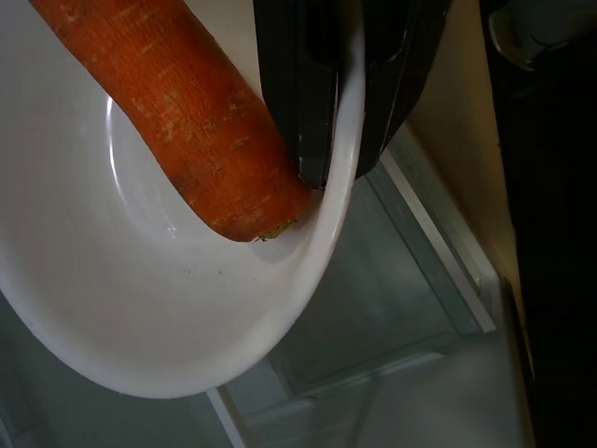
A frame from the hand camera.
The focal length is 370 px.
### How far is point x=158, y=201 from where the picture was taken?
~6.2 in.

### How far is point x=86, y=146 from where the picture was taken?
~6.4 in.

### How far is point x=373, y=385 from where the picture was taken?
~16.3 in.

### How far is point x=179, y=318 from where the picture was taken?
~5.3 in.

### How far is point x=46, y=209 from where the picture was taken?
~6.0 in.

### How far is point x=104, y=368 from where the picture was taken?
~4.8 in.

